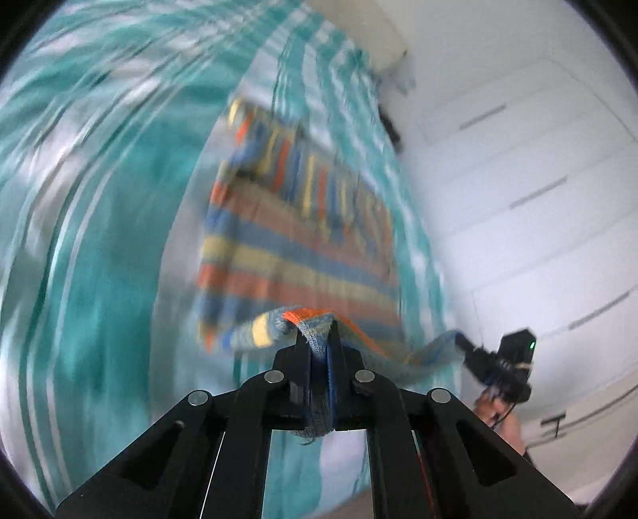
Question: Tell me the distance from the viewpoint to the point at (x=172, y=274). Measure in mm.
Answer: Roughly 186 millimetres

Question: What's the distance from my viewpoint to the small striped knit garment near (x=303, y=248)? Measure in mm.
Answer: Roughly 318 millimetres

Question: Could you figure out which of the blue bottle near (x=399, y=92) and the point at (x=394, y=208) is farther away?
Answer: No blue bottle in view, so I can't say.

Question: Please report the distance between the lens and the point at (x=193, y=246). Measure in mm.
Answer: Roughly 209 millimetres

